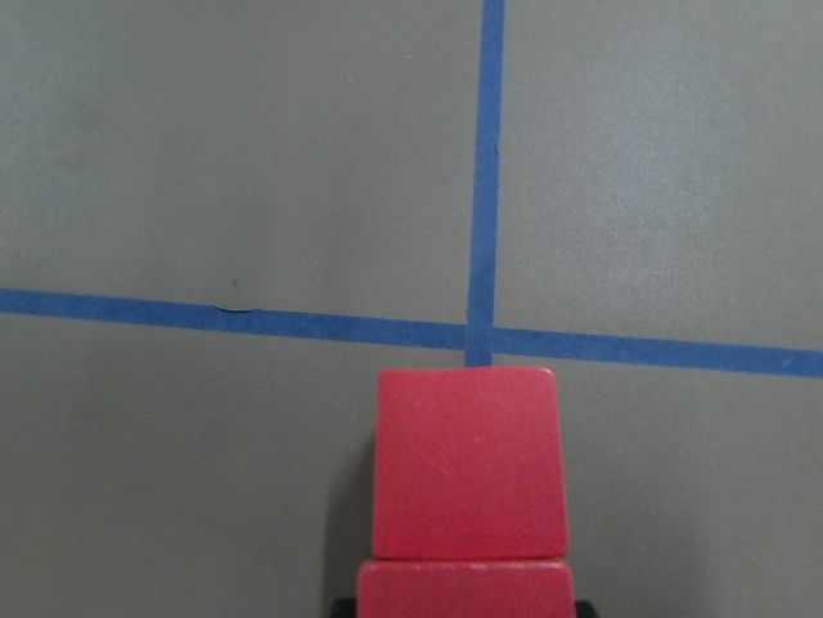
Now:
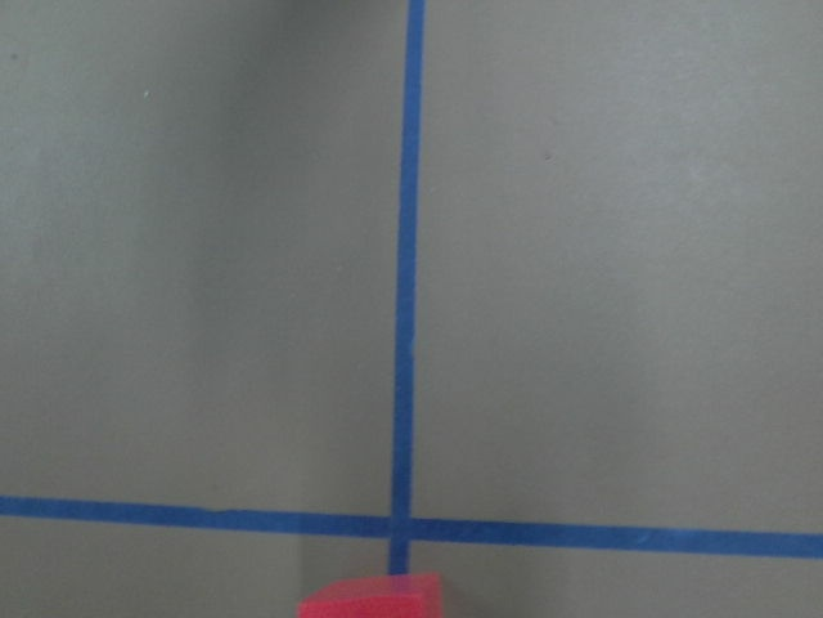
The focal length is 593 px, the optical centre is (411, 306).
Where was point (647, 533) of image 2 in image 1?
[790, 355]
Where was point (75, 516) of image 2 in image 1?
[44, 312]
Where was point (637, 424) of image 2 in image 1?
[773, 235]
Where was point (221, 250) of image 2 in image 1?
[268, 28]
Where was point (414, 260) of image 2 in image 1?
[505, 52]
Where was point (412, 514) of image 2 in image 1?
[494, 323]
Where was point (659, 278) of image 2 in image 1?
[792, 87]
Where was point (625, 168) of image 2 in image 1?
out of view
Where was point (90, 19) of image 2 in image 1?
out of view
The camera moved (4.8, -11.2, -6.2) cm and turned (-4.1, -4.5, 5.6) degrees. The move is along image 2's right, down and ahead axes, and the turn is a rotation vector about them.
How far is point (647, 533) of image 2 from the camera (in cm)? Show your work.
In image 1: (790, 355)
Lens distortion: small
Without the rotation = (790, 355) rotated by (4.1, 4.5, -5.6) degrees = (860, 272)
Parallax in y = 272 - 533 = -261 px
Pixels from centre = 272 - 306 = -34 px
Depth = (focal length * move down - pixels from centre * move ahead) / parallax = (593 * (-11.2) - (-34) * (-6.2)) / (-261) = (-6641.6 - 210.8) / (-261) = -6852.4 / (-261) = 26.3 cm
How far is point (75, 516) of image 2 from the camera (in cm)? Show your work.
In image 1: (44, 312)
Lens distortion: small
Without the rotation = (44, 312) rotated by (4.1, 4.5, -5.6) degrees = (106, 302)
Parallax in y = 302 - 516 = -214 px
Pixels from centre = 302 - 306 = -4 px
Depth = (focal length * move down - pixels from centre * move ahead) / parallax = (593 * (-11.2) - (-4) * (-6.2)) / (-214) = (-6641.6 - 24.8) / (-214) = -6666.4 / (-214) = 31.2 cm
